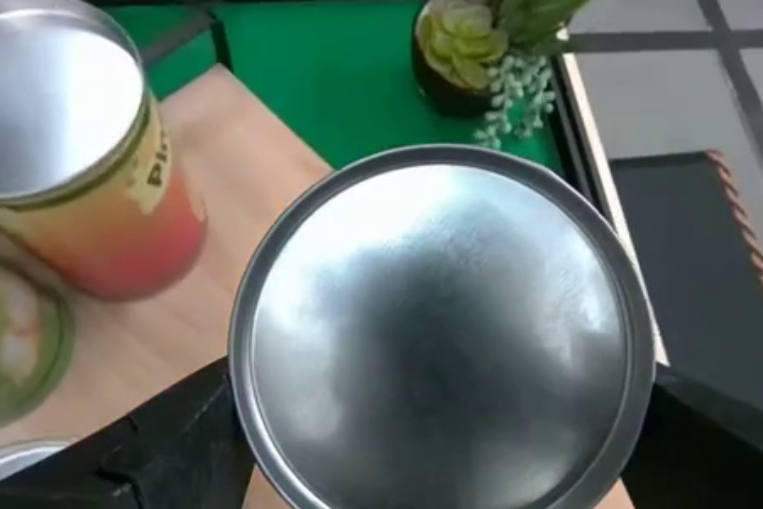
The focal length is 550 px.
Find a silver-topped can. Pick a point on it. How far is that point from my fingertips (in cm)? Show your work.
Where the fingertips would meet: pixel (450, 382), depth ≈ 10.9 cm
Silver-topped can: pixel (437, 347), depth ≈ 9.0 cm
Ahead = object depth − fingertip depth = 9.0 − 10.9 = -1.9 cm
Right of the fingertips ≈ -0.4 cm
Down from the fingertips ≈ -0.9 cm
Distance = √(ahead² + right² + down²) = √((-1.9)² + (-0.4)² + (-0.9)²) = 2.1 cm
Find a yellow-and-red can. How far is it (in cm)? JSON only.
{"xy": [24, 134], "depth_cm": 15.0}
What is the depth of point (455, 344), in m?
0.090
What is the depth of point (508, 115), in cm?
41.8
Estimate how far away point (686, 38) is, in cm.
165.0
